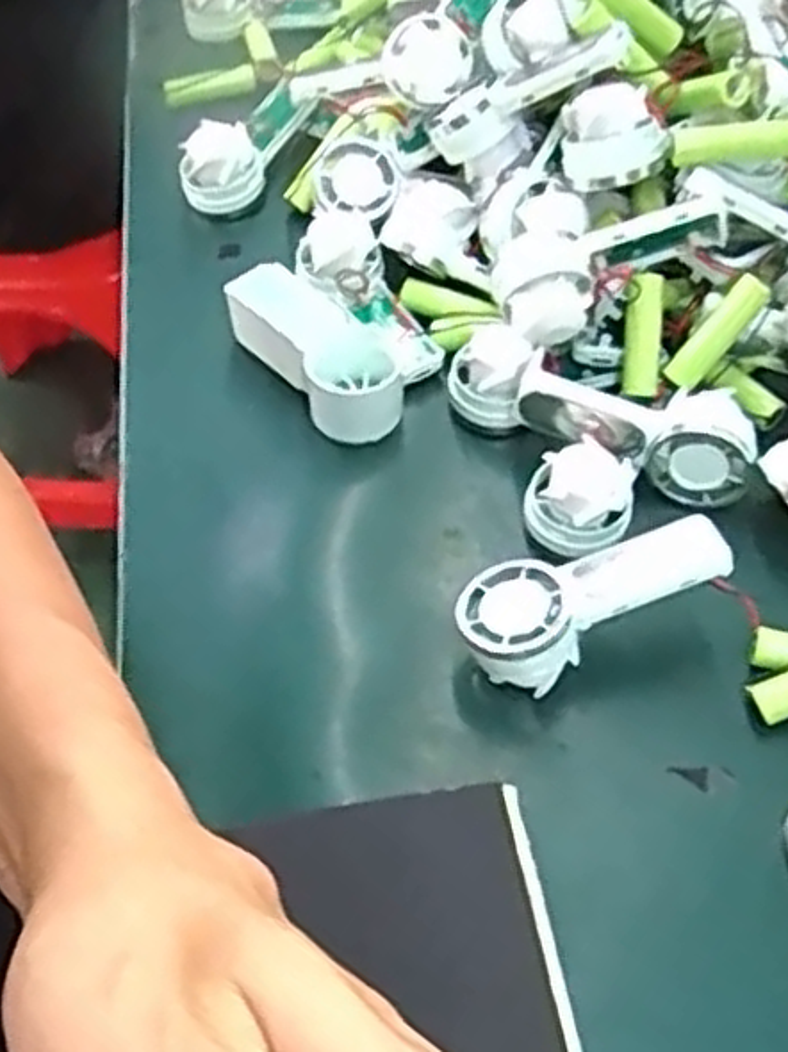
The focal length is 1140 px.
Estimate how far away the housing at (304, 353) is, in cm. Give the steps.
Edges: (247, 271), (395, 430)
Real span ≈ 9.4 cm
Apparent span = sqrt((395 - 247)^2 + (430 - 271)^2) = 217 px
Depth = focal length * real span / apparent span = 1140 * 9.4 / 217 = 49.4 cm
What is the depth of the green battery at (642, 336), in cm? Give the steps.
Edges: (647, 272), (640, 399)
Real span ≈ 5.2 cm
Apparent span = sqrt((647 - 640)^2 + (399 - 272)^2) = 127 px
Depth = focal length * real span / apparent span = 1140 * 5.2 / 127 = 46.7 cm
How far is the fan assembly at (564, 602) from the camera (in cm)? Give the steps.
Edges: (476, 662), (703, 514)
Real span ≈ 9.5 cm
Apparent span = sqrt((703 - 476)^2 + (662 - 514)^2) = 271 px
Depth = focal length * real span / apparent span = 1140 * 9.5 / 271 = 40.0 cm
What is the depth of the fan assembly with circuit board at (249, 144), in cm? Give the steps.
Edges: (292, 79), (187, 204)
Real span ≈ 8.3 cm
Apparent span = sqrt((292 - 187)^2 + (204 - 79)^2) = 163 px
Depth = focal length * real span / apparent span = 1140 * 8.3 / 163 = 58.0 cm
